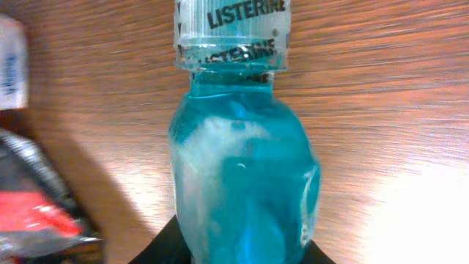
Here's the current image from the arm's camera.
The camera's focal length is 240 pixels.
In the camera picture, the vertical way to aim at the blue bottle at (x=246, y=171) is up.
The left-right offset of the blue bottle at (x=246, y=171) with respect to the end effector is 0.4 centimetres to the right.
